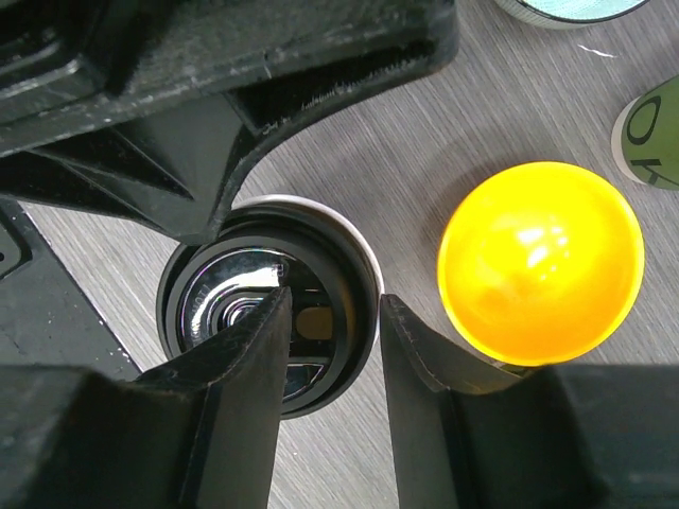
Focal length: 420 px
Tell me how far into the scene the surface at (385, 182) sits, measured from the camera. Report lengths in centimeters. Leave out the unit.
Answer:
27.4
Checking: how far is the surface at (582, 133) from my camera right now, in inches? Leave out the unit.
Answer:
10.5
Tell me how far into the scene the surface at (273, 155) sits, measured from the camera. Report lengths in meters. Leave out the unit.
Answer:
0.272
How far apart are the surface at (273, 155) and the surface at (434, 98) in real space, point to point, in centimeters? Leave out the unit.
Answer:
11.1
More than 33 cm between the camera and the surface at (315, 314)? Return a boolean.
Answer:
false
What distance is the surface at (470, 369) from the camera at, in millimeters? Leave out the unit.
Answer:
79
